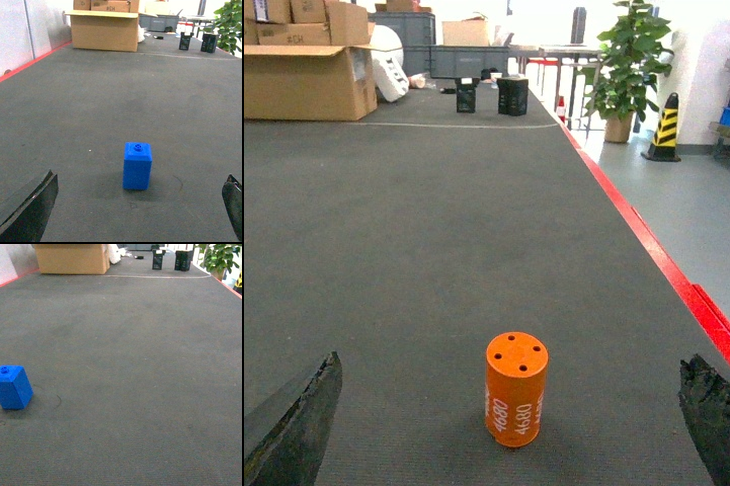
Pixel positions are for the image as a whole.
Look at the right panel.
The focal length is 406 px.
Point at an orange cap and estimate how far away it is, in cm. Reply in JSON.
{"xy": [516, 389], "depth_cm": 27.6}
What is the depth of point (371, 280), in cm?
51.9
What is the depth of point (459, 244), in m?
0.612
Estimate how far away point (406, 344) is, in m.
0.408
